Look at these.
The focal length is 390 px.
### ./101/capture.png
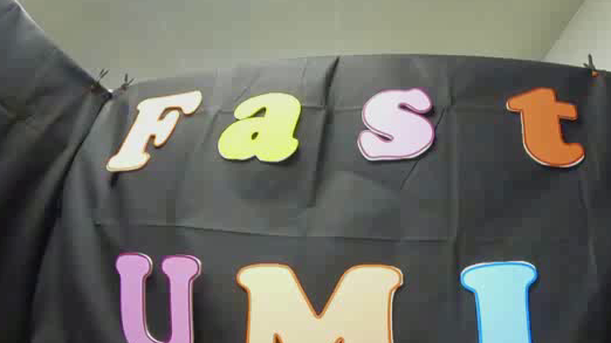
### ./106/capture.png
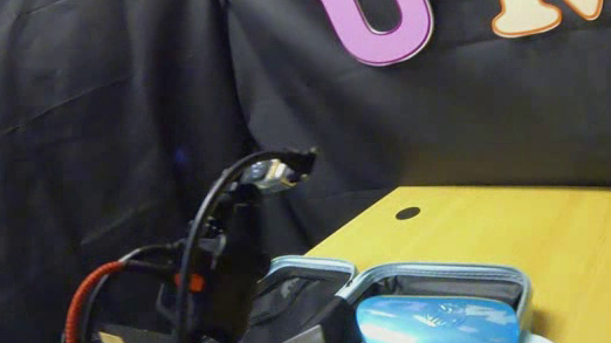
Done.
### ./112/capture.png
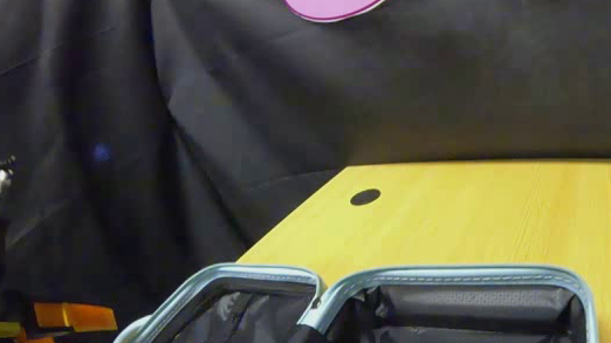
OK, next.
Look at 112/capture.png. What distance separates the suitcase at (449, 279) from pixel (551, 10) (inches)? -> 18.1 inches.
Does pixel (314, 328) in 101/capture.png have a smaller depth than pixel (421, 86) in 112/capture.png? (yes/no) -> No.
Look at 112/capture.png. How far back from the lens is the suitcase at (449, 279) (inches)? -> 11.1 inches.
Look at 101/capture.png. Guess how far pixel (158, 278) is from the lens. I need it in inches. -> 33.5 inches.
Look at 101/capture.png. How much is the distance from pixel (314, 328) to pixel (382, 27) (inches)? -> 92.2 inches.
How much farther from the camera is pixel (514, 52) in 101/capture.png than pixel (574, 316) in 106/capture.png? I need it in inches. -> 81.6 inches.
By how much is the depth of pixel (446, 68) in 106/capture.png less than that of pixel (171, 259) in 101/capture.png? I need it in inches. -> 6.9 inches.
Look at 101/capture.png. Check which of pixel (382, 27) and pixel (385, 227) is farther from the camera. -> Pixel (382, 27).
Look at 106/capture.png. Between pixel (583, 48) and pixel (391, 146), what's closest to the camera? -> Pixel (583, 48).
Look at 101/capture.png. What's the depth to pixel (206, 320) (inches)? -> 30.2 inches.
